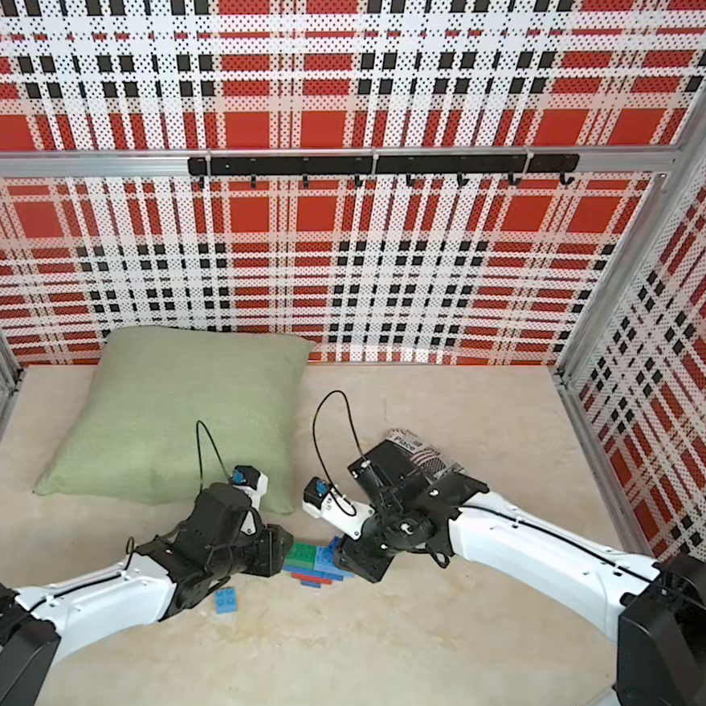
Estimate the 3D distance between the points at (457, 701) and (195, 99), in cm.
94.3
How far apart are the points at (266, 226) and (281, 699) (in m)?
0.767
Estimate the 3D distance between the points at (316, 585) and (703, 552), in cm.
59.6
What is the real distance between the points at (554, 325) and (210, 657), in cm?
92.7
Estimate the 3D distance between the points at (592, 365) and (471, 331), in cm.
25.1
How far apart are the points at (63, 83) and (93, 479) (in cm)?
58.6
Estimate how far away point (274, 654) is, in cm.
87.0
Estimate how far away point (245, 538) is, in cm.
78.7
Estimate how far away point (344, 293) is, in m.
1.163
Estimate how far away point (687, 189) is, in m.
0.931
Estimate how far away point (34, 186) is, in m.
0.964
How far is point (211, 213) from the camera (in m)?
1.014
